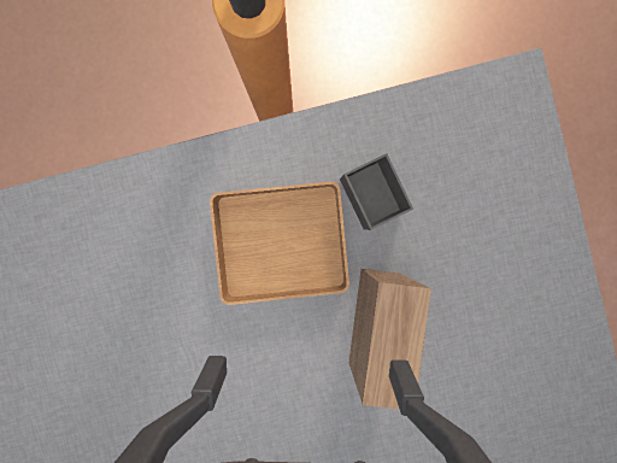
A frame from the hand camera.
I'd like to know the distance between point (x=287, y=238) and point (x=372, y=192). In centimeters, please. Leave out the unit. 13
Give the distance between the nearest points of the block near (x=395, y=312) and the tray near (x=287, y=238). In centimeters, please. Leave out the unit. 2
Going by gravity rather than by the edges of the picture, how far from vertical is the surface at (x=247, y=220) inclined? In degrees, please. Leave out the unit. 90
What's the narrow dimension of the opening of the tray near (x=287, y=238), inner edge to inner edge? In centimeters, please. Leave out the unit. 13
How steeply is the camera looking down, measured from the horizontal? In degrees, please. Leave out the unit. 88
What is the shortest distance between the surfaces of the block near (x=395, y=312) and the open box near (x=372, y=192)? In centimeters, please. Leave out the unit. 5
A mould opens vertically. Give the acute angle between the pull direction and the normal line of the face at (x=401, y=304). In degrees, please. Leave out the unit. 0
